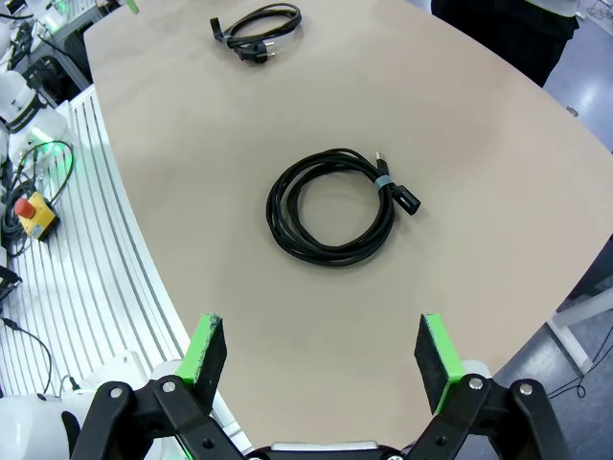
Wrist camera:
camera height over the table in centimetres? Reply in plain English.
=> The camera is at 33.7 cm.
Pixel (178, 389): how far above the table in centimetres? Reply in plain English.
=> It's 24.4 cm up.
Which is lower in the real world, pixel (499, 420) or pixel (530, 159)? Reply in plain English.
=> It's pixel (530, 159).
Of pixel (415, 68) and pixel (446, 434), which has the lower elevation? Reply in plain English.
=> Pixel (415, 68) is lower.
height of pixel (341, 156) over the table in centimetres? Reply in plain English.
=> It's 1.8 cm up.
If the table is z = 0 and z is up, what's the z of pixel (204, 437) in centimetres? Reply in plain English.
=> It's 25.5 cm up.
